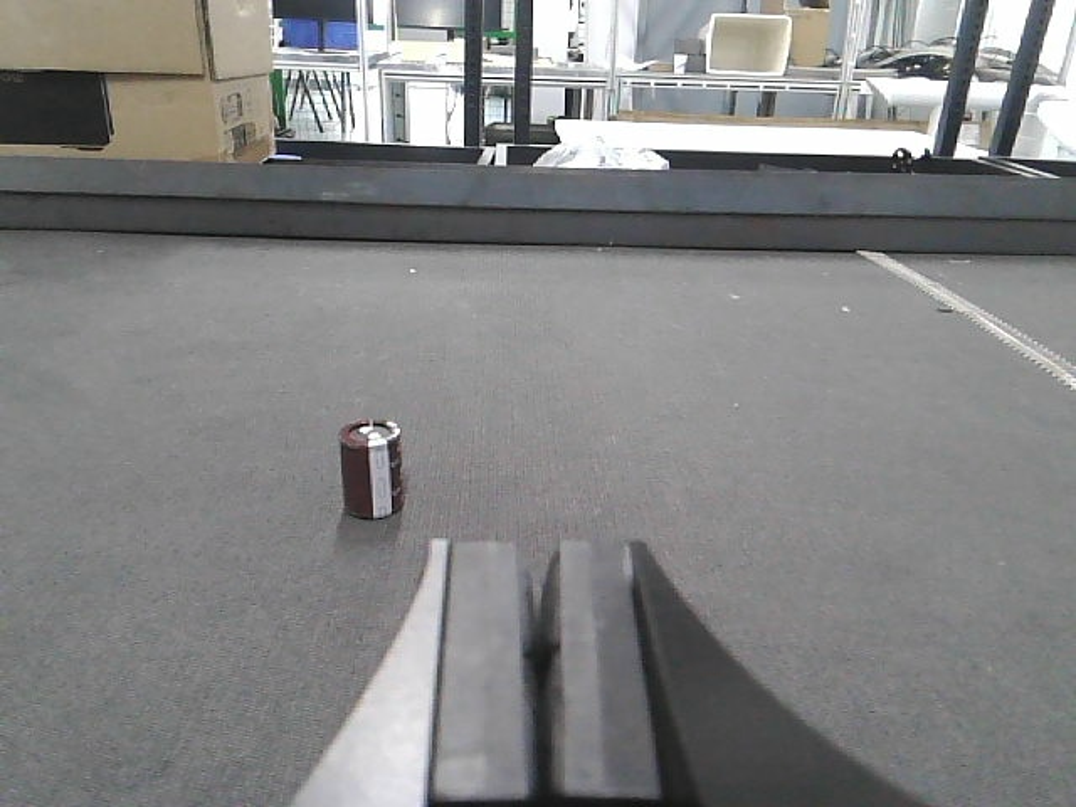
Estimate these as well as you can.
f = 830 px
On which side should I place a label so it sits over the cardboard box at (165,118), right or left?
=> left
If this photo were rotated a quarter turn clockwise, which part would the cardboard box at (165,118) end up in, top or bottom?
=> top
